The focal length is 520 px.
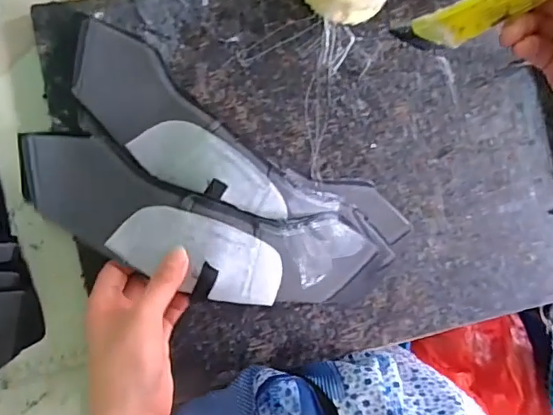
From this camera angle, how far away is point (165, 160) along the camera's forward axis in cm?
40.8

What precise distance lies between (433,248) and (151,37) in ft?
1.083

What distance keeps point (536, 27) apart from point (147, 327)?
330 millimetres

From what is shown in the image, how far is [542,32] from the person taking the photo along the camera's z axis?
36.9cm

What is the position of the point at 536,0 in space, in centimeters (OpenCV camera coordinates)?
(16.8, -13.5, 35.2)

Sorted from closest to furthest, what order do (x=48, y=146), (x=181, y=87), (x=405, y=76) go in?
(x=48, y=146), (x=181, y=87), (x=405, y=76)

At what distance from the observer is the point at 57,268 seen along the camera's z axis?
450mm

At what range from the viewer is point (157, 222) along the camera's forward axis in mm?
392

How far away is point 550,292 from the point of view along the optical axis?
554 mm

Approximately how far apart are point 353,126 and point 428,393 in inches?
9.61

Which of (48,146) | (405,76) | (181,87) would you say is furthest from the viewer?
(405,76)

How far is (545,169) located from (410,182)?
14.5 cm

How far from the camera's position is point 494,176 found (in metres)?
0.531

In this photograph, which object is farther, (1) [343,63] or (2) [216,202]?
(1) [343,63]

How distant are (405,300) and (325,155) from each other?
16.1 cm

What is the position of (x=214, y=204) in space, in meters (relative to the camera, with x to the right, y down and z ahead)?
(-0.048, -0.002, 0.393)

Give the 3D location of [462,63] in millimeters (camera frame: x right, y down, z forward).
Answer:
(178, -139, 517)

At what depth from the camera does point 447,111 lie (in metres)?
0.515

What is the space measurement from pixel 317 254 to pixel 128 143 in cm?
18.9

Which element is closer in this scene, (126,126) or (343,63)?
(126,126)

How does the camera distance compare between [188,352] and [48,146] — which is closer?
[48,146]

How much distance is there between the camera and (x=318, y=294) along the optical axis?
478 mm

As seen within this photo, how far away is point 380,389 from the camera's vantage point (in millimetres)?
418
